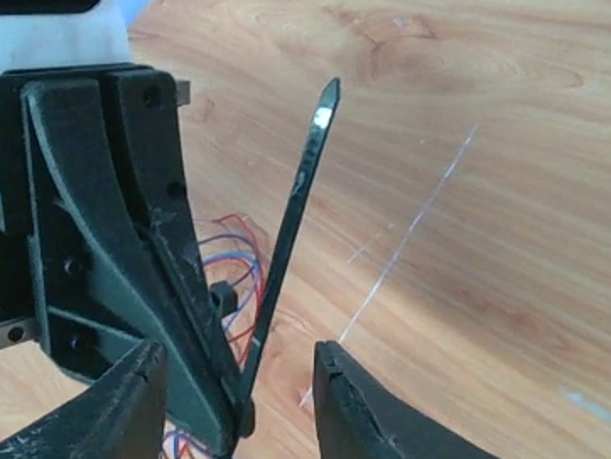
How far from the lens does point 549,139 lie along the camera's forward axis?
1.040 ft

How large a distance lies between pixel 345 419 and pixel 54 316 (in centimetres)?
14.2

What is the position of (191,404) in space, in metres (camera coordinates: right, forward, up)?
(-0.034, 0.190, -0.052)

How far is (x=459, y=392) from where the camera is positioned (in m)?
0.273

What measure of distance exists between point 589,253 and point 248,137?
26.5 centimetres

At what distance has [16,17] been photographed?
0.198 m

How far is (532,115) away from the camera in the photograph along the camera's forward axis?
0.331 meters

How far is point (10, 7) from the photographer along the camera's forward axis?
0.194 metres

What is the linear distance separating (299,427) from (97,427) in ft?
0.767

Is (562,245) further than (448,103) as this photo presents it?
No

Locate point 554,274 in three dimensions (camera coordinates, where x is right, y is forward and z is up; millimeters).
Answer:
(101, 278, -19)

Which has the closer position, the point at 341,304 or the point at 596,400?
the point at 596,400

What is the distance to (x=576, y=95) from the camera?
32.2 cm

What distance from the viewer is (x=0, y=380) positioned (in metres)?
0.508

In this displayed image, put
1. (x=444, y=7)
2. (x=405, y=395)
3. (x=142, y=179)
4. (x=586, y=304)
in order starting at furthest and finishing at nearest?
(x=444, y=7) → (x=405, y=395) → (x=586, y=304) → (x=142, y=179)

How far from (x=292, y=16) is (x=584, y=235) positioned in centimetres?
32.7

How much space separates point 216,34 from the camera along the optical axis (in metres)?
0.598

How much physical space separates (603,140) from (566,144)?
0.016 m

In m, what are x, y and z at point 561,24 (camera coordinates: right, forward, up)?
(0.129, 0.351, 0.104)

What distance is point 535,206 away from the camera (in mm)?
301

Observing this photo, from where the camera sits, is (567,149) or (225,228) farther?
(225,228)

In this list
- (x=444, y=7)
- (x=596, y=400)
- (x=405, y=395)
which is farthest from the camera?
(x=444, y=7)

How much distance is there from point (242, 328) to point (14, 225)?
0.189 meters
